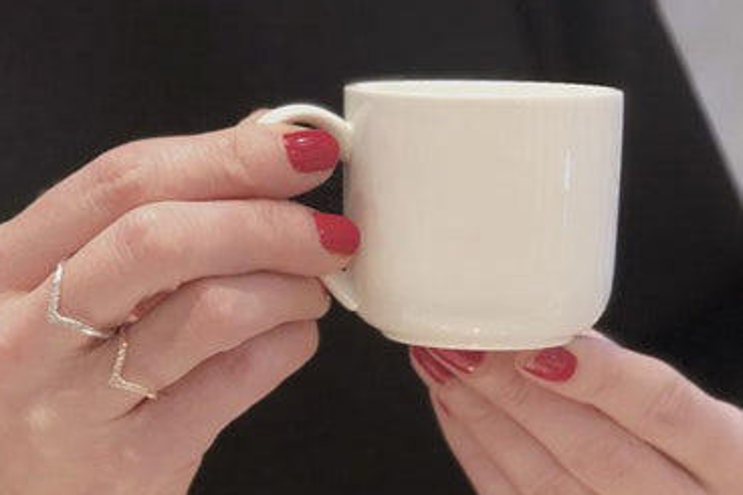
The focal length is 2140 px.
How far is the spot at pixel (378, 431) beyond the spot at pixel (616, 457) as seen from the camera? I need it in cm.
12.6
Distance of the cream ceramic mug @ (477, 207) from the lens? I need it in cm.
58.3
Distance, the mug handle @ (344, 140) to the spot at pixel (378, 431)? I need it in cm.
20.7
Please report the distance between the lens and the mug handle. I need it in cm.
60.1
What's the camera depth reading for the mug rim? I need it in cm.
57.9
Kindly provide the distance between the cream ceramic mug @ (477, 207) and the mug rim @ (477, 89). I need it in cm.
3.2
How far away from the viewer does the spot at pixel (172, 277) sit? I need it in cm.
56.6
Please tell me the depth of the spot at pixel (297, 304) as seen from the camera. I need it in cm.
59.5
